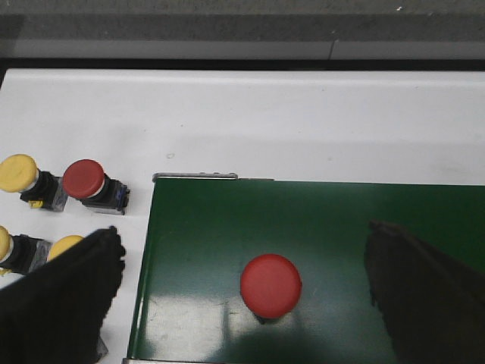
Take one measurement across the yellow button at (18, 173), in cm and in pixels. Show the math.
Actual size ≈ 3.5 cm
Edge pixels: (18, 154), (18, 191)
Size in pixels = 191 - 154 = 37 px
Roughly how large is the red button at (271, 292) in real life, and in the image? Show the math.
Actual size ≈ 4.2 cm
Edge pixels: (271, 254), (271, 318)
Size in pixels = 318 - 254 = 64 px
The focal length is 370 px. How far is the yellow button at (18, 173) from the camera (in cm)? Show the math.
Distance from the camera = focal length × actual size / size in pixels = 370 × 3.5 / 37 = 35.0 cm
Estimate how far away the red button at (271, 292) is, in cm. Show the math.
Distance from the camera = focal length × actual size / size in pixels = 370 × 4.2 / 64 = 24.3 cm
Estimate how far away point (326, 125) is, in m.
0.43
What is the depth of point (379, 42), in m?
0.41
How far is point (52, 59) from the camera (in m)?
0.48
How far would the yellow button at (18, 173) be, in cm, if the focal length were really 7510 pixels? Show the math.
Distance from the camera = focal length × actual size / size in pixels = 7510 × 3.5 / 37 = 710.4 cm
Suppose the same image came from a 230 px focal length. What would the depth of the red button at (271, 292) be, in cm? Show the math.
Distance from the camera = focal length × actual size / size in pixels = 230 × 4.2 / 64 = 15.1 cm
